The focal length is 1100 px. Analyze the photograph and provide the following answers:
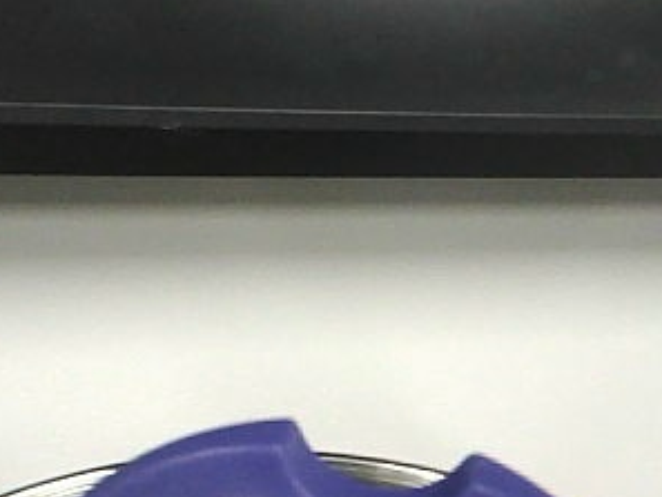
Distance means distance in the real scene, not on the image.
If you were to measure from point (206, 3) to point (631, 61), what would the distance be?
153mm

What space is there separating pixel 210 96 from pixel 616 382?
0.238 meters

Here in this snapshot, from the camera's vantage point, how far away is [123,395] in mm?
419

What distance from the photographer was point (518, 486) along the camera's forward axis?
0.382 ft

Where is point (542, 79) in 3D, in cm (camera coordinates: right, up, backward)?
(7.3, 5.8, -38.2)

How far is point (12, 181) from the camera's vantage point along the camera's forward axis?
0.389m

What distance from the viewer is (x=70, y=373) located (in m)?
0.411

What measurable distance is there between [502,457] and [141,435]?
158mm

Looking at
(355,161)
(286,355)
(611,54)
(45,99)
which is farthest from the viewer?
(286,355)

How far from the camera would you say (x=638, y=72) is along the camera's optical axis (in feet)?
1.292

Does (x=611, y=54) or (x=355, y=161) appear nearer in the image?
(x=355, y=161)

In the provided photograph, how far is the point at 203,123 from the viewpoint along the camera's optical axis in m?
0.333

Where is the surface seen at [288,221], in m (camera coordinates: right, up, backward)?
(-0.016, 0.010, -0.422)

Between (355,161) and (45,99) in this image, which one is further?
(355,161)

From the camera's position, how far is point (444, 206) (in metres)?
0.440

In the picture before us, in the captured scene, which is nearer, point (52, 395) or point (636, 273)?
point (52, 395)

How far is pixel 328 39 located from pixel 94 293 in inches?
5.09

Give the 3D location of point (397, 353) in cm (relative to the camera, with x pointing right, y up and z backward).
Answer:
(2.7, -4.3, -44.9)

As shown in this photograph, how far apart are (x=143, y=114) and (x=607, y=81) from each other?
0.165 m

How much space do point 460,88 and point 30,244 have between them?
0.531 feet

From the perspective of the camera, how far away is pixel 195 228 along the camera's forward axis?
0.412 metres

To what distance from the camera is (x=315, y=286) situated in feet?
1.416

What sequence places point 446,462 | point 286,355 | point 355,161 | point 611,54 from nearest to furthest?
point 355,161 < point 611,54 < point 286,355 < point 446,462
